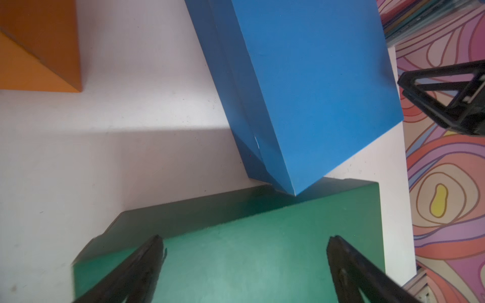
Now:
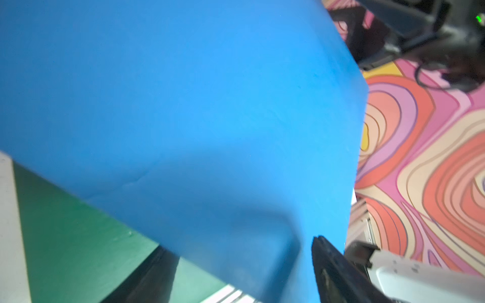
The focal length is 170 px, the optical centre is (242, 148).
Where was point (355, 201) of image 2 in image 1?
[416, 273]
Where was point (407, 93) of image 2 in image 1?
out of view
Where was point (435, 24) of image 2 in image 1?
out of view
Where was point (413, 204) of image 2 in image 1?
out of view
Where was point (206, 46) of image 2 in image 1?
out of view
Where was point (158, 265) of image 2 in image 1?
on the gripper
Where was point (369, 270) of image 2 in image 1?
out of view
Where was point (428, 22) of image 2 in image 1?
out of view
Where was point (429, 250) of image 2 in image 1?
out of view
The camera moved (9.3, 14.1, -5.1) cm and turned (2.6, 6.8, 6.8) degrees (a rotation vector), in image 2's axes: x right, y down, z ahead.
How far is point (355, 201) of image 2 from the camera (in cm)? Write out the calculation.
Match in image 1: (416, 273)
Lens distortion: small, but non-square pixels can throw off triangulation
Estimated depth: about 60.4 cm
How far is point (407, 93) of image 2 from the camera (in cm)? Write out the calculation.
Match in image 1: out of view, so can't triangulate
Estimated depth: about 48.9 cm
